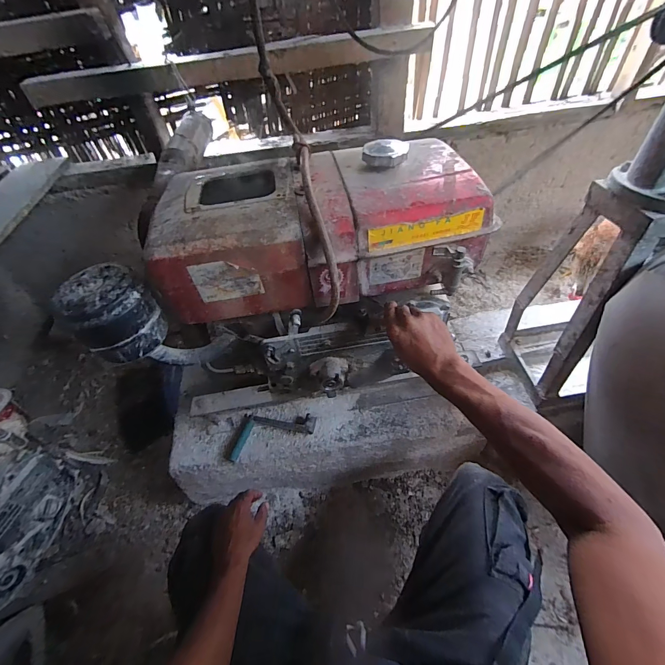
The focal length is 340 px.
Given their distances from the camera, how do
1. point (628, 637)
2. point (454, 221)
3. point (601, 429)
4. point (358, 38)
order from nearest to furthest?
1. point (628, 637)
2. point (454, 221)
3. point (601, 429)
4. point (358, 38)

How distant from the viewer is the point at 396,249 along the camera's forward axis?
0.474m

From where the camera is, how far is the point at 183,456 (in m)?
0.780

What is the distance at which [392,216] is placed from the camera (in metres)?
0.444

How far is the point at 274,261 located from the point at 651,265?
0.610 meters

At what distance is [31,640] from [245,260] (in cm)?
95.3

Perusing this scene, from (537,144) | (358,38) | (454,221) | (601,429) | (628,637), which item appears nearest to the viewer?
(628,637)

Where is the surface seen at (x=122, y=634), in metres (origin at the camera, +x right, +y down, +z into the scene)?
(-0.457, 0.657, 0.746)

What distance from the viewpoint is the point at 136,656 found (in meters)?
0.731

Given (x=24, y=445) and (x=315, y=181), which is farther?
(x=24, y=445)

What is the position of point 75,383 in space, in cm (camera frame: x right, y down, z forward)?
(-86.2, 17.1, 115.0)

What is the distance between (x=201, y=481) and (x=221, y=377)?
0.254m

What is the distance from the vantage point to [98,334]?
0.459 metres

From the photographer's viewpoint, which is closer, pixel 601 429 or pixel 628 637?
pixel 628 637

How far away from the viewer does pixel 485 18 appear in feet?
2.986

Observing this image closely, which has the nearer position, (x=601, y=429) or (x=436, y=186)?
(x=436, y=186)

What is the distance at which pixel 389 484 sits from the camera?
0.882 m

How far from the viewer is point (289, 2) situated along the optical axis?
0.815m

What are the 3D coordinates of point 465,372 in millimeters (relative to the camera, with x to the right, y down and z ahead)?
(170, 51, 440)

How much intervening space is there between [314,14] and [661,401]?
3.615 feet

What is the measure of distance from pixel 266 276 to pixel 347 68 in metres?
0.835

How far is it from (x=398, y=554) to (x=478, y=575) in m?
0.332

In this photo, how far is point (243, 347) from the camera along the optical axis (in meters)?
0.653
